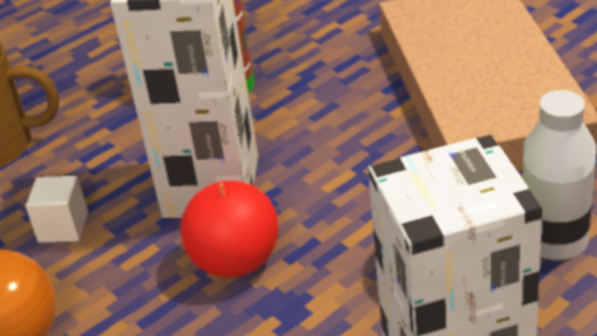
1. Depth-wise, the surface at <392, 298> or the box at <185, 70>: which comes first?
surface at <392, 298>
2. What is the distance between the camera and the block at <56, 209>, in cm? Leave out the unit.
85.5
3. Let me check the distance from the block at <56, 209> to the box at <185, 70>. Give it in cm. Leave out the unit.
16.0
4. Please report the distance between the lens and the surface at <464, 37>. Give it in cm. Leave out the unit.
97.7
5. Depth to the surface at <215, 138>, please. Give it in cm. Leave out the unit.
82.9
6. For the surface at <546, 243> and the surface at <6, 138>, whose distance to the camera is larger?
surface at <6, 138>
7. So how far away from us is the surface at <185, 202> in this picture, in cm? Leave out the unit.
87.4
